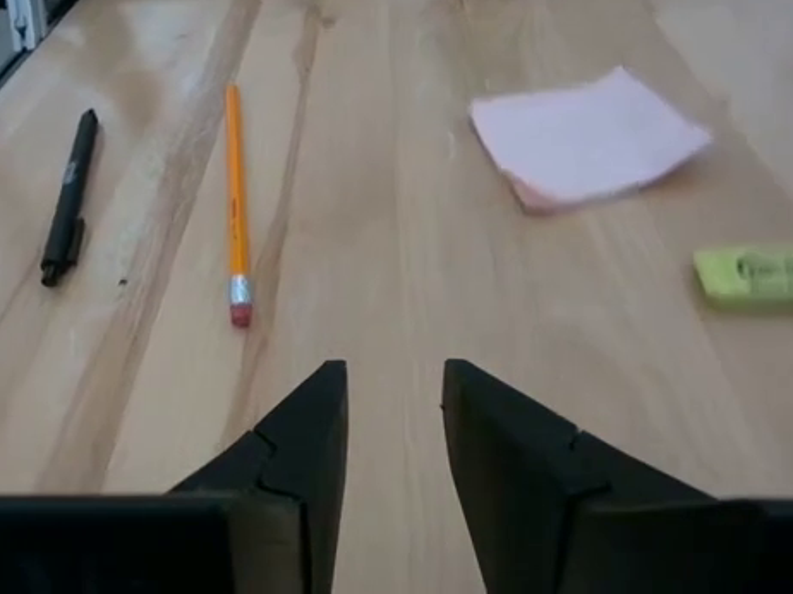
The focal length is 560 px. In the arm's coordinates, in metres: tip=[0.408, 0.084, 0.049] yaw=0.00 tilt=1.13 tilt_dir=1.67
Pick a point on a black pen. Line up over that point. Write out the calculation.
Black pen: at (69, 194)
Going straight down, the gripper lands at: (421, 501)
Offset right in the picture ≈ -0.153 m
Offset up in the picture ≈ 0.156 m
Picture right, in the arm's axes = (cos(yaw), sin(yaw)) = (cos(0.00), sin(0.00)) = (1.000, 0.000)
Picture up, in the arm's axes = (-sin(yaw), cos(yaw)) = (0.000, 1.000)
Move = offset right · picture right + offset up · picture up = -0.153 · (1.000, 0.000) + 0.156 · (0.000, 1.000) = (-0.153, 0.156) m
New position = tip + move = (0.408, 0.084) + (-0.153, 0.156) = (0.255, 0.240) m
Distance to move = √((-0.153)² + 0.156²) = 0.219 m
Already lined up (within 0.02 m)? 0.219 ≥ 0.02, so no
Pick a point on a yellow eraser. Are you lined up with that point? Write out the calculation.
Yellow eraser: at (786, 272)
Going straight down, the gripper lands at: (421, 501)
Offset right in the picture ≈ 0.120 m
Offset up in the picture ≈ 0.058 m
Picture right, in the arm's axes = (cos(yaw), sin(yaw)) = (cos(0.00), sin(0.00)) = (1.000, 0.000)
Picture up, in the arm's axes = (-sin(yaw), cos(yaw)) = (0.000, 1.000)
Move = offset right · picture right + offset up · picture up = 0.120 · (1.000, 0.000) + 0.058 · (0.000, 1.000) = (0.120, 0.058) m
New position = tip + move = (0.408, 0.084) + (0.120, 0.058) = (0.528, 0.142) m
Distance to move = √(0.120² + 0.058²) = 0.133 m
Lined up (within 0.02 m)? 0.133 ≥ 0.02, so no
